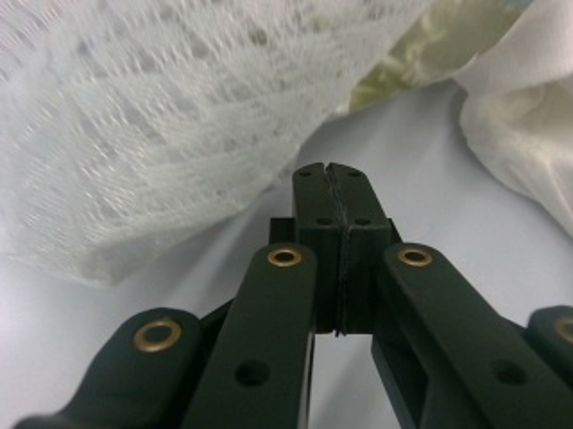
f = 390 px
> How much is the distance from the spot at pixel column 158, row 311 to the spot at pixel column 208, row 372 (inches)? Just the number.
0.8
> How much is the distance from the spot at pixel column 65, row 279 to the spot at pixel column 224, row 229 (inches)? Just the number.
1.9
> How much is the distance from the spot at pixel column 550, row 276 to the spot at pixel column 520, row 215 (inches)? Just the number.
0.8
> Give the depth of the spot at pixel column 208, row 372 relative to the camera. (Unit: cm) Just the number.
5.1
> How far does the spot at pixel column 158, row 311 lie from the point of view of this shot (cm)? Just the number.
6.6
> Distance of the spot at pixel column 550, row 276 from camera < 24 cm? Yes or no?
Yes.
